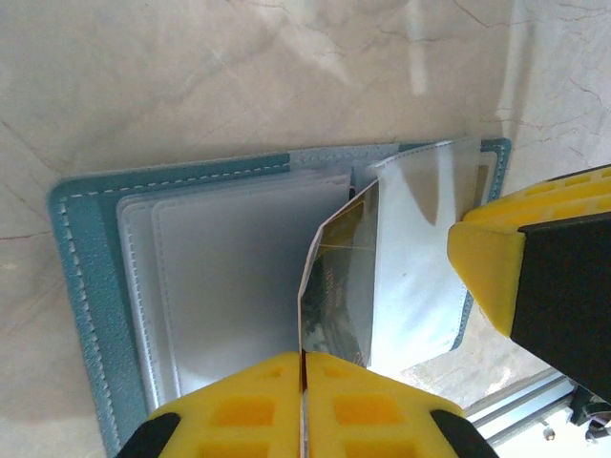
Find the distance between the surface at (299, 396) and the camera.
68 mm
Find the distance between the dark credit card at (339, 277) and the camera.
124 mm
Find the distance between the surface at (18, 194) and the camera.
83 mm
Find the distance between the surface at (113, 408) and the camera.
115 mm
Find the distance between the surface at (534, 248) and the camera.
101 mm
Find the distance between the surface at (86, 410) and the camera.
112 mm
